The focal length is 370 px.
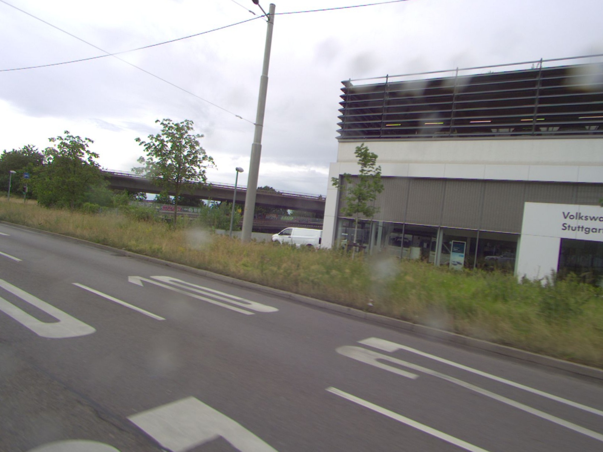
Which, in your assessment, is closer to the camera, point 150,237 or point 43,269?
point 43,269

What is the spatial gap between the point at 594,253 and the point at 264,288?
126 ft

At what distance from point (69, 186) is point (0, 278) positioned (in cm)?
1992

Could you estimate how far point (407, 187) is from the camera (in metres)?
25.0

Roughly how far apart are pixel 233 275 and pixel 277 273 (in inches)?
52.1

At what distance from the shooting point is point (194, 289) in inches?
335

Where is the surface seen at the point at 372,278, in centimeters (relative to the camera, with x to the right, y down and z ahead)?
(182, 128, 936)

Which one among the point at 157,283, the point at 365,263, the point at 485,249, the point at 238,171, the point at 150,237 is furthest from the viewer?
the point at 485,249

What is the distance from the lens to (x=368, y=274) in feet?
35.6

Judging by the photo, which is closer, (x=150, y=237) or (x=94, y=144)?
(x=150, y=237)

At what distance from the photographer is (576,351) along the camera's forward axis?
582 centimetres

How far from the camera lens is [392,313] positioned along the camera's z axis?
7584mm

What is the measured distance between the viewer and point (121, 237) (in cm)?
1559

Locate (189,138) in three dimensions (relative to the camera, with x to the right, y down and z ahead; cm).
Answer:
(-604, -453, 2046)

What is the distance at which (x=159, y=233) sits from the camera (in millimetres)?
18114

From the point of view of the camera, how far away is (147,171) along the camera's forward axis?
19.2 m

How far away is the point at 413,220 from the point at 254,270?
16.4m

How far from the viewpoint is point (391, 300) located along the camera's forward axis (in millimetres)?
8174

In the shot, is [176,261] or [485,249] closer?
[176,261]

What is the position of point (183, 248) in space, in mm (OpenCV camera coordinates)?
(-4444, 835, 14208)

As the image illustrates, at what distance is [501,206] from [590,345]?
17.8 m

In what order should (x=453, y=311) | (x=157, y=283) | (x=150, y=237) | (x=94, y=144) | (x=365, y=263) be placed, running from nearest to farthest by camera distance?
(x=453, y=311) < (x=157, y=283) < (x=365, y=263) < (x=150, y=237) < (x=94, y=144)

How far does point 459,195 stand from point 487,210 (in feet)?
6.09
